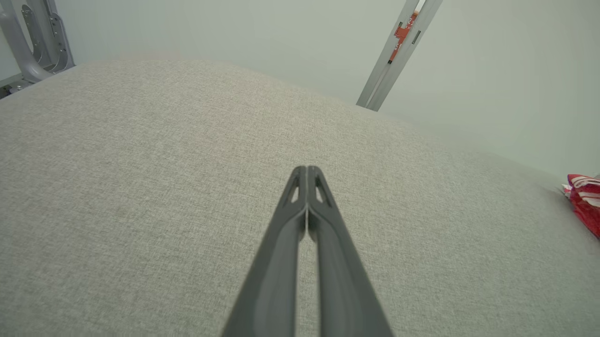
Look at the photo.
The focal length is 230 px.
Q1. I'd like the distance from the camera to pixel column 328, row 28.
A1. 62.1 centimeters

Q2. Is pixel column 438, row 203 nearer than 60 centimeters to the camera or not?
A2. yes

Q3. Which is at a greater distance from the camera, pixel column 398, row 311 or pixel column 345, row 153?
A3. pixel column 345, row 153

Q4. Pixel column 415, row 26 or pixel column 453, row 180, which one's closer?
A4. pixel column 453, row 180

